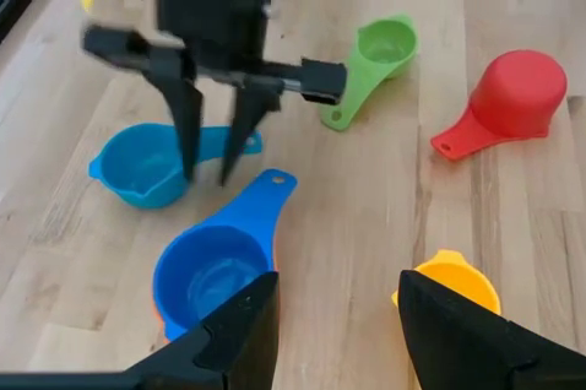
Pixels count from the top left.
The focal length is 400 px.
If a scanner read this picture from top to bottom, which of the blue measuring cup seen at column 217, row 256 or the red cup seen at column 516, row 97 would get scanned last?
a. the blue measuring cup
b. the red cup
a
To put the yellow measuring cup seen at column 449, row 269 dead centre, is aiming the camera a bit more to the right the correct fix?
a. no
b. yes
b
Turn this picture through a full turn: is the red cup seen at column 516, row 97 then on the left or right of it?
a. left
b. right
b
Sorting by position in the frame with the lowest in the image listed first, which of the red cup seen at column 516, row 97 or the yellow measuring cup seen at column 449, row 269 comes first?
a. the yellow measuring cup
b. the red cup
a
